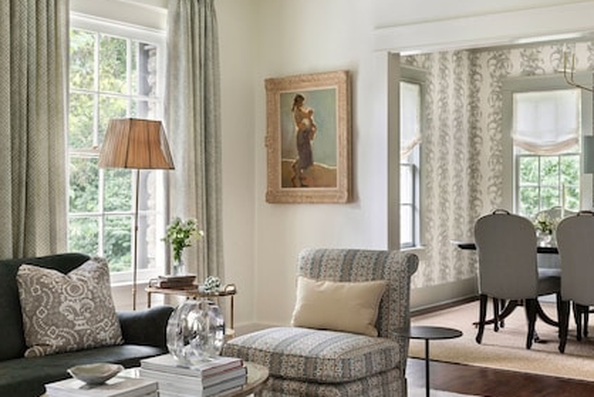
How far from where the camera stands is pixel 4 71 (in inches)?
179

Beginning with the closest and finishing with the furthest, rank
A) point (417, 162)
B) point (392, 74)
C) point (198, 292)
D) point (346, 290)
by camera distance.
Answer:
point (346, 290) < point (198, 292) < point (392, 74) < point (417, 162)

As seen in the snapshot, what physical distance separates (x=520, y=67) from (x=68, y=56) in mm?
5597

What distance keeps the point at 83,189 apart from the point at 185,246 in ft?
2.47

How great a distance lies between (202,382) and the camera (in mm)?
2936

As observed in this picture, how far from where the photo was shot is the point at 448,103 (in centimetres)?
877

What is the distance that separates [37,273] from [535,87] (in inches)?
249

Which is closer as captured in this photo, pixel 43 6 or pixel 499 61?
pixel 43 6

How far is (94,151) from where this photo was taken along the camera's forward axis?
530cm

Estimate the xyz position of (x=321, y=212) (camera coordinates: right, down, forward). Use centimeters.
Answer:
(18, 11, 624)

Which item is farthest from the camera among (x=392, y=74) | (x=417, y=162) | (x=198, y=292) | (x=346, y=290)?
(x=417, y=162)

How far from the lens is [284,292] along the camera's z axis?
253 inches

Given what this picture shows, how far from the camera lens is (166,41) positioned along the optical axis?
18.9 feet

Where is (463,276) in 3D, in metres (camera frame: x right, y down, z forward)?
(1.80, 0.84, 9.06)

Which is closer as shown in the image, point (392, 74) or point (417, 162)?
point (392, 74)

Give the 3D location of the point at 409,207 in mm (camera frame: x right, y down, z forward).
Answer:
(1109, 84, 8282)

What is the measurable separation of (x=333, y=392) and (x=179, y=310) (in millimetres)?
823

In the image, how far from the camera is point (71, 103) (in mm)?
5204

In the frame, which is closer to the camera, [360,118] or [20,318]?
[20,318]

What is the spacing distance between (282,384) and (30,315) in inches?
51.3

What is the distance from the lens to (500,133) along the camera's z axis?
30.1 ft

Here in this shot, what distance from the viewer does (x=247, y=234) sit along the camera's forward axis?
6.50 metres

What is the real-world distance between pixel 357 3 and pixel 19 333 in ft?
11.0
